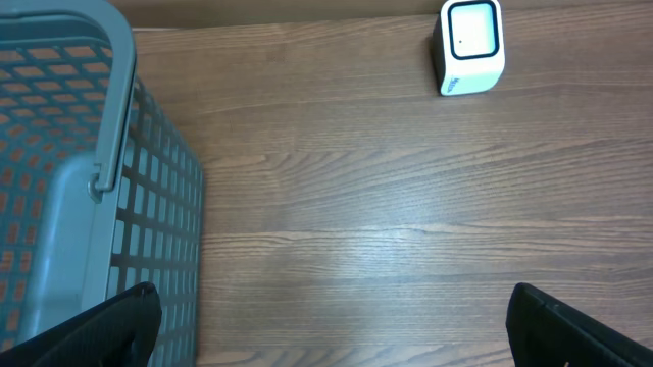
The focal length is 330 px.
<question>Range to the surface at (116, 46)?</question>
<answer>257 millimetres</answer>
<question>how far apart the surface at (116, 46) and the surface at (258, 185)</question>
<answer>286 millimetres</answer>
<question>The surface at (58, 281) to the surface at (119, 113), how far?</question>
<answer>382 millimetres</answer>
